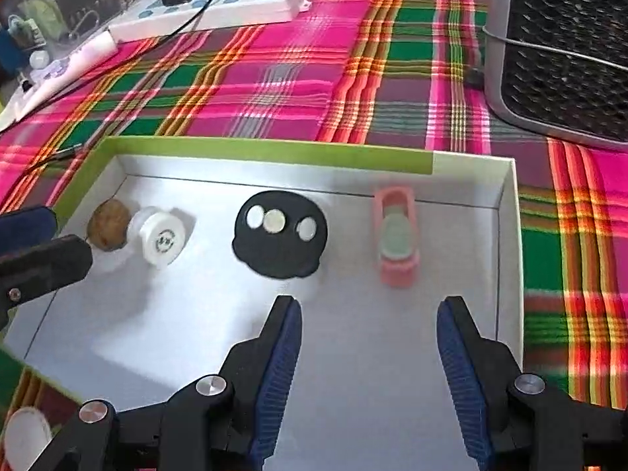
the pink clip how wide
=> About 0.7 inches
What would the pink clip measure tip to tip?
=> About 1.8 inches
